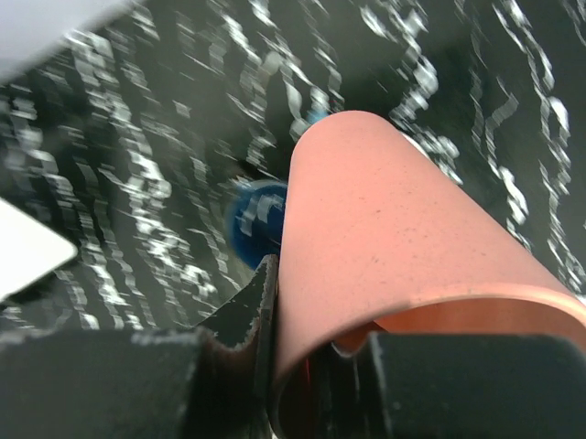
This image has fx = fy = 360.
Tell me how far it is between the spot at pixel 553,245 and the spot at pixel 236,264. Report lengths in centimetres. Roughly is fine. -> 34 centimetres
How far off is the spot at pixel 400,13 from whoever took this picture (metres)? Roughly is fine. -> 0.34 metres
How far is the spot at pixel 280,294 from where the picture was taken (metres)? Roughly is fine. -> 0.10 metres
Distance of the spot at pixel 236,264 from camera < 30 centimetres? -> no
